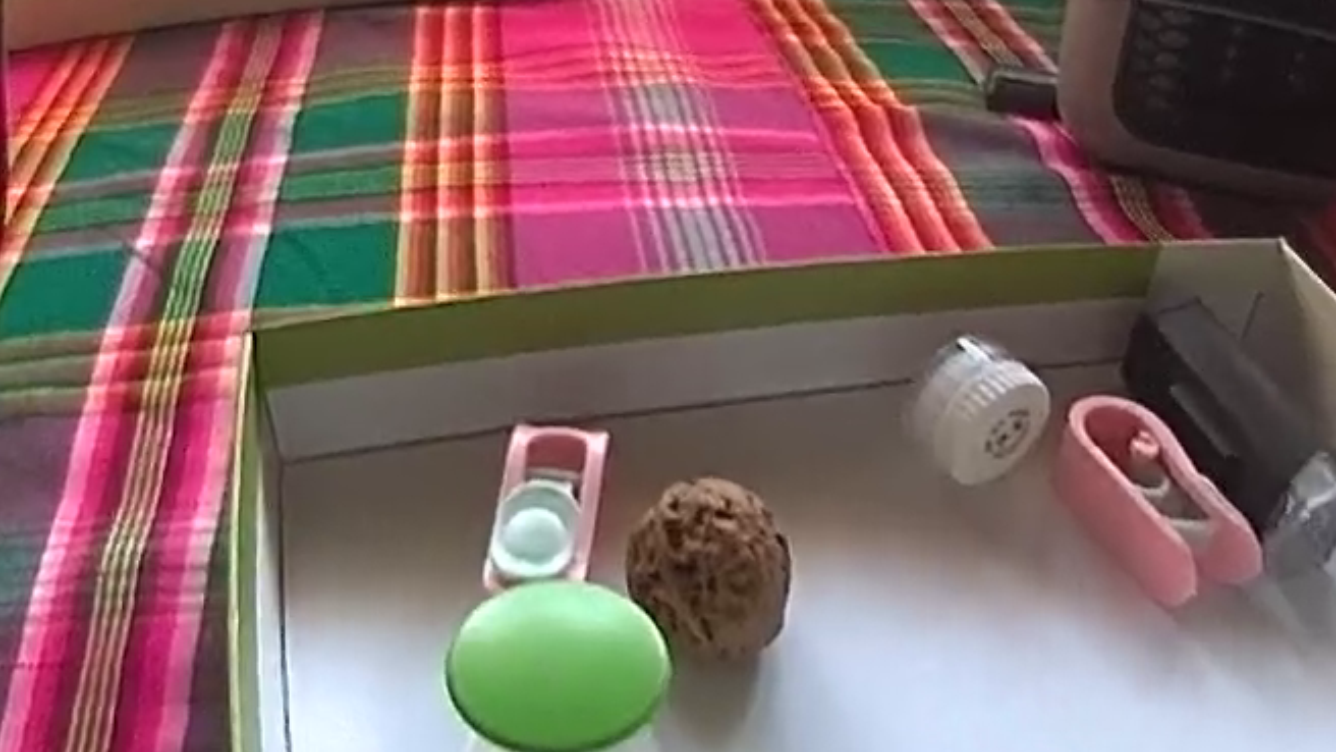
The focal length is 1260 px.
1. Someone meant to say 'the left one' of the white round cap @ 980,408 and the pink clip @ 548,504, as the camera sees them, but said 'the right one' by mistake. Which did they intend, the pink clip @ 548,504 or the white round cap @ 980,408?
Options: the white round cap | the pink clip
the pink clip
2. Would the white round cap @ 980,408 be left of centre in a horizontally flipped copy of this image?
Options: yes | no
yes
